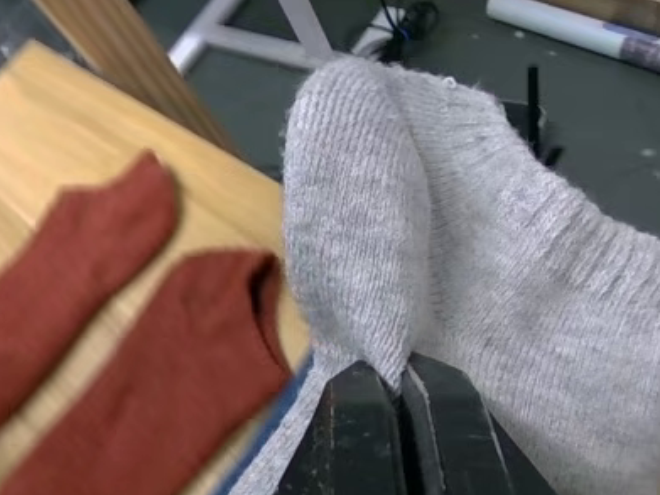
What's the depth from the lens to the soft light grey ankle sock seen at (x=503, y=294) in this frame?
11.4 cm

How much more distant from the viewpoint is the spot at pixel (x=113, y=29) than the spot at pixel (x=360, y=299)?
38.5 cm

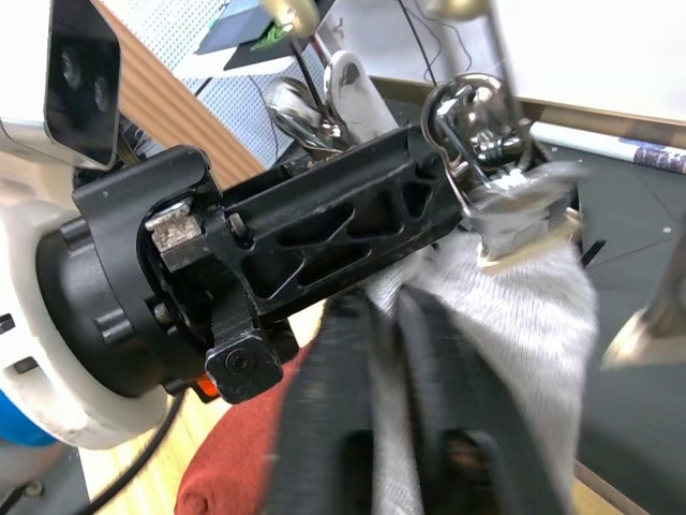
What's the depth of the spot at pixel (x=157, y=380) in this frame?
10.2 cm

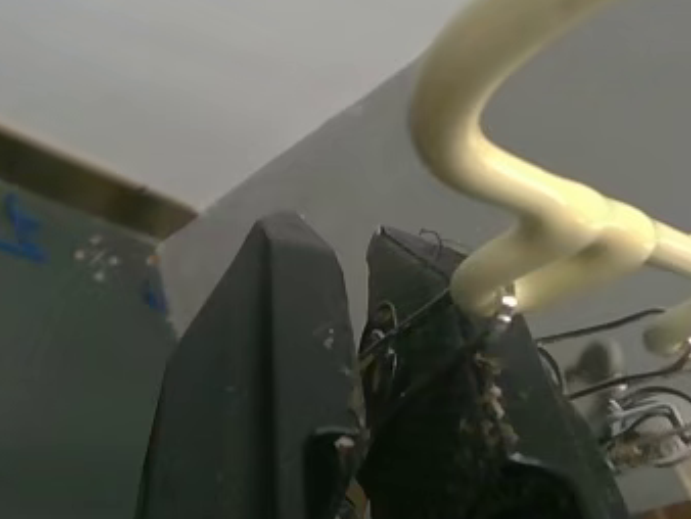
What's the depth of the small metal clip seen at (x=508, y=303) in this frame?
7.9 cm

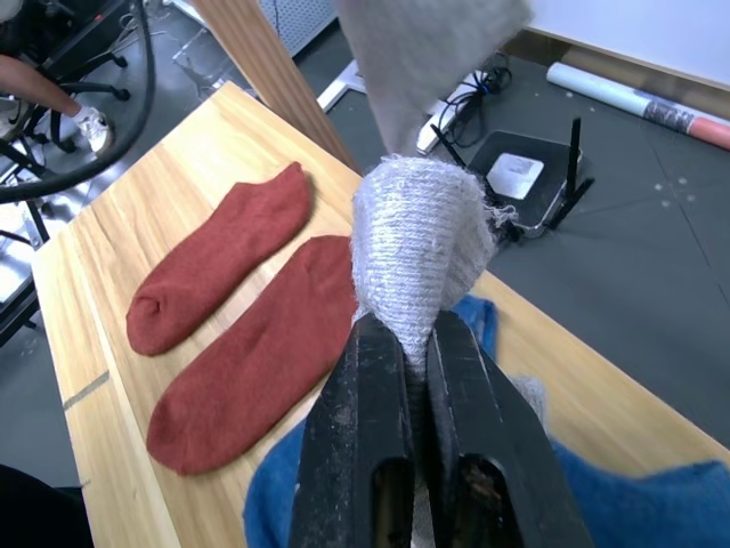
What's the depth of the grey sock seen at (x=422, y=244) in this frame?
8.5 cm

